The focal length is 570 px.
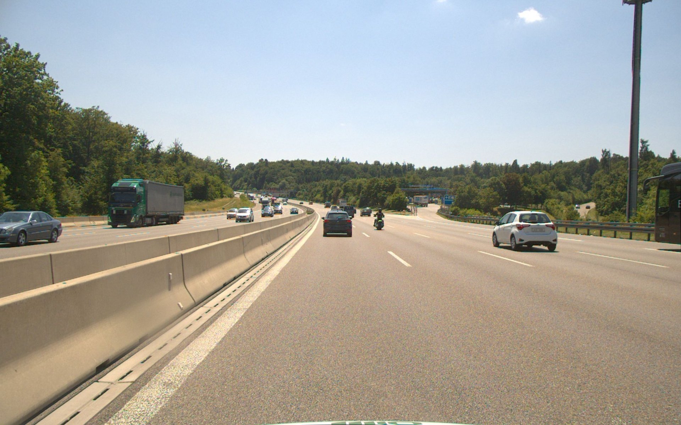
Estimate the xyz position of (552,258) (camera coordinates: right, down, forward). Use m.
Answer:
(6.94, 1.58, 19.29)

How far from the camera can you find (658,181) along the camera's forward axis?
23.8 meters

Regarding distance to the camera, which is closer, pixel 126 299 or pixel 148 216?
pixel 126 299

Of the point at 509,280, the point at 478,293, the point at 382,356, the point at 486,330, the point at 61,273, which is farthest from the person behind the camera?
the point at 509,280

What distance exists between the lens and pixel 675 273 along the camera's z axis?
14.9 meters

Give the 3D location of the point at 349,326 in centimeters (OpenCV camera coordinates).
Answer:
(5, 153, 786)

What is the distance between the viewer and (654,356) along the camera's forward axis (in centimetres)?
625

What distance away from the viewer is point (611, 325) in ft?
26.1

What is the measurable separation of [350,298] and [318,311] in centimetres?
142

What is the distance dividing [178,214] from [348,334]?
57.8 m

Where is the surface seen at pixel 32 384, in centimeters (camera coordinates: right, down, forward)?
(-235, 126, 429)

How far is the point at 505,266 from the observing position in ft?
54.3

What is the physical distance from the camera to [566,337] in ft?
23.7

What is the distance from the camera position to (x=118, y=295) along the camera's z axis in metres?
6.21

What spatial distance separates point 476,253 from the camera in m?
21.9

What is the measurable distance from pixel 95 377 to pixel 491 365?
3.81 m

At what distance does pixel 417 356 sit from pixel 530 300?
4.76 m

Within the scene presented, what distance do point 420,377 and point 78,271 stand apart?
6.33m

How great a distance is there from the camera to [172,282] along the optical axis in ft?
26.6

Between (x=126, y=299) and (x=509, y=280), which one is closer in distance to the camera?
(x=126, y=299)

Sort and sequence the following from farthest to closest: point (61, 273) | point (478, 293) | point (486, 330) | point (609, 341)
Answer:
1. point (478, 293)
2. point (61, 273)
3. point (486, 330)
4. point (609, 341)

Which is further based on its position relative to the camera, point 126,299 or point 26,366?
point 126,299

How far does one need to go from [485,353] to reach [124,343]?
3877 mm
